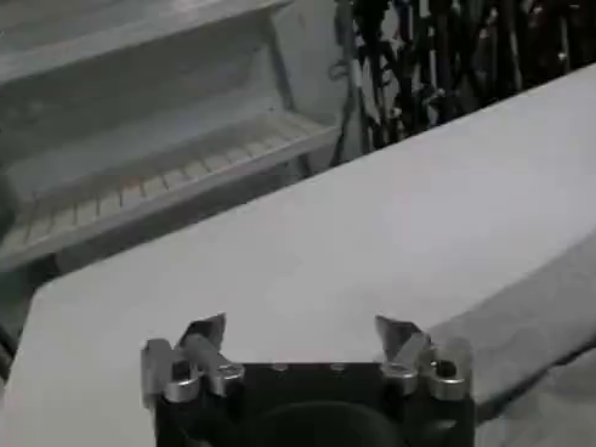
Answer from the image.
> Find the depth of the spot at column 390, row 37. Round it.
~120cm
> Estimate how far from the lens the spot at column 51, row 296 is. Round it.
~54cm
> Am I right that the spot at column 571, row 41 is closer to the camera than the spot at column 213, row 177, or not? Write 1 for yes and 0 for no.
0
